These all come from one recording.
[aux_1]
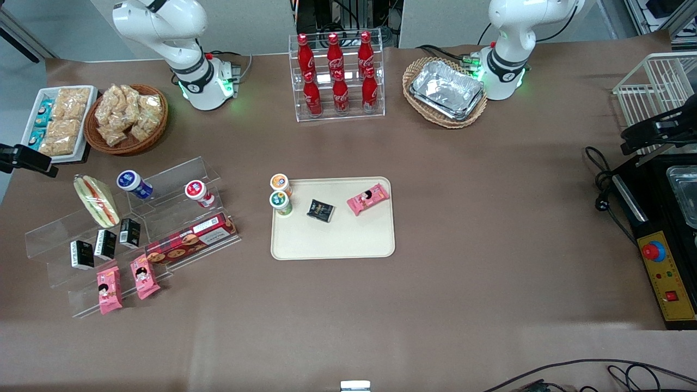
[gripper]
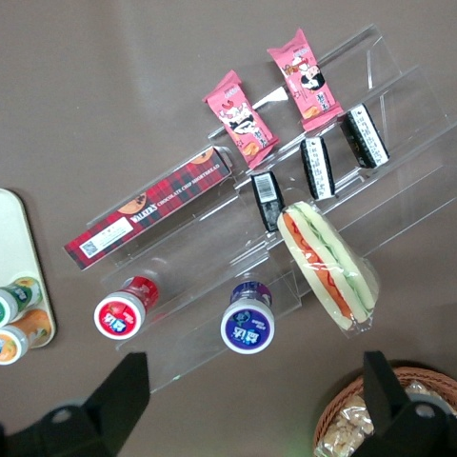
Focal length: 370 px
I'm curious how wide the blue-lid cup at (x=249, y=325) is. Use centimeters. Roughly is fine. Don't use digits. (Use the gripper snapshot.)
Five centimetres
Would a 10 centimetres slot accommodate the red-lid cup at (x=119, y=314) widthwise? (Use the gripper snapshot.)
Yes
